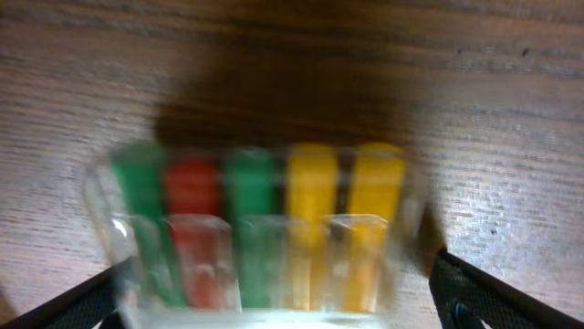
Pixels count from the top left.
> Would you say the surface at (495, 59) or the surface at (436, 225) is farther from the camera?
The surface at (436, 225).
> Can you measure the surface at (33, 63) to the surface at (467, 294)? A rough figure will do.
Approximately 12 centimetres.
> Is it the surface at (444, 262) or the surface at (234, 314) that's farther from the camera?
The surface at (444, 262).
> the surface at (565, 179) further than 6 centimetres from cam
Yes.
